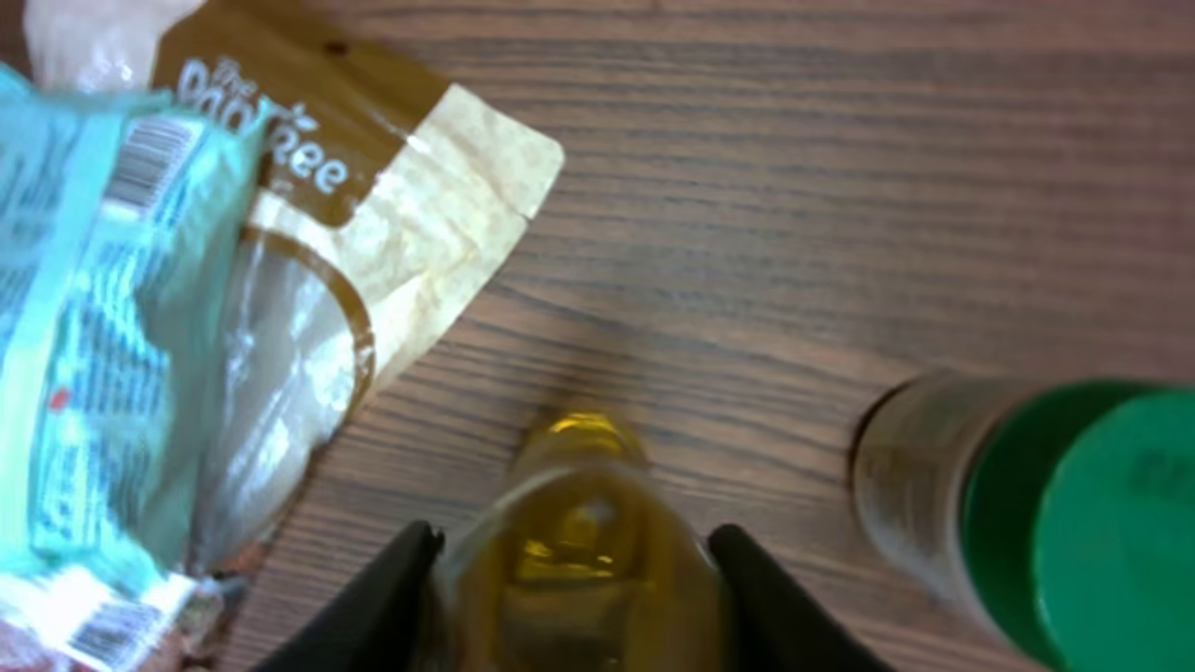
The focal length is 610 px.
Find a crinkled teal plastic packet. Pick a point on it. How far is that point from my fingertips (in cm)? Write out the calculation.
Where the fingertips would meet: pixel (591, 555), depth: about 9.5 cm
Crinkled teal plastic packet: pixel (126, 174), depth: about 14.3 cm
Ahead = object depth - fingertip depth = 14.3 - 9.5 = 4.8 cm
Right of the fingertips: about -11.1 cm
Down from the fingertips: about -7.3 cm
Distance = sqrt(ahead^2 + right^2 + down^2) = sqrt(4.8^2 + (-11.1)^2 + (-7.3)^2) = 14.1 cm
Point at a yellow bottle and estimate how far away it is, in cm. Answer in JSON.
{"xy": [579, 587], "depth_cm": 7.6}
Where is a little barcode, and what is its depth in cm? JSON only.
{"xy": [155, 150], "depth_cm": 14.6}
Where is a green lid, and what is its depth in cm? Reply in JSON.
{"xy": [1076, 521], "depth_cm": 11.2}
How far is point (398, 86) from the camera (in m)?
0.189
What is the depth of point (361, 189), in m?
0.175
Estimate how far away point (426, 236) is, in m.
0.185
